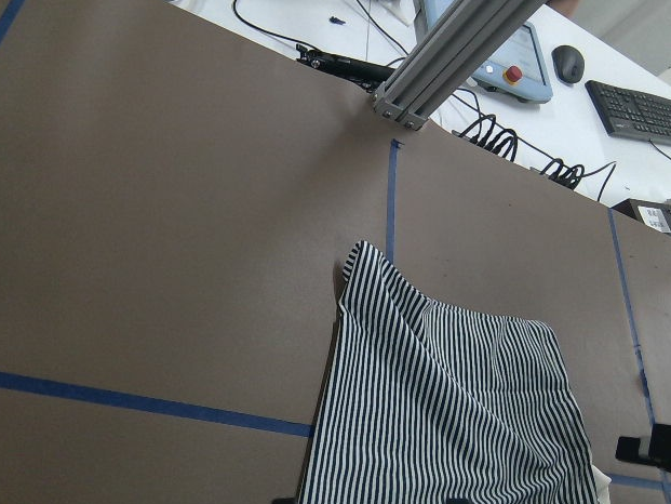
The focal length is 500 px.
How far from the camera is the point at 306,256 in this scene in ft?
1.591

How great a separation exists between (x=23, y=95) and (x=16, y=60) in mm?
37

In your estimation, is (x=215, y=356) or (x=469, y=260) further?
(x=469, y=260)

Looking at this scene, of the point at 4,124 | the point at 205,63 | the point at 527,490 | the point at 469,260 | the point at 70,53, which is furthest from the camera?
the point at 469,260

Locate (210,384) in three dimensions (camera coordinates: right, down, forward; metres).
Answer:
(-0.098, 0.104, 0.394)

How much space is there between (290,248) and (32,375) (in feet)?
0.758

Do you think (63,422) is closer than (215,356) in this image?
Yes

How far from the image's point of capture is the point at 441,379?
481mm

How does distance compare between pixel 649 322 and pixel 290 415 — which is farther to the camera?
pixel 649 322

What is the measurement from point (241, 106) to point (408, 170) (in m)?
0.210

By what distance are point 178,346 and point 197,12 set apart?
0.504 meters

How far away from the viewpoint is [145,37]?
0.499 m

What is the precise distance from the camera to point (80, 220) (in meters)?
0.399

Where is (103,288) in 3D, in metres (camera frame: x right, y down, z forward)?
(-0.178, 0.028, 0.386)

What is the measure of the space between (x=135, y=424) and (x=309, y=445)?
0.137 m

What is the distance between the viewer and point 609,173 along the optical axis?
40.65 inches

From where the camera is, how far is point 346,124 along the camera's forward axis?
583 mm

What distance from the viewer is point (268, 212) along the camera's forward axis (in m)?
0.485

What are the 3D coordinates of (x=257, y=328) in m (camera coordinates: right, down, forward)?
(-0.067, 0.065, 0.431)

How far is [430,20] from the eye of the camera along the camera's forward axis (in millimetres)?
914

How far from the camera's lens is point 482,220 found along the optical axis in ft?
2.075

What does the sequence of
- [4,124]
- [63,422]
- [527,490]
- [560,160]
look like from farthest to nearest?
[560,160] → [527,490] → [4,124] → [63,422]

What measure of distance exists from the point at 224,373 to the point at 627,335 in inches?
21.91
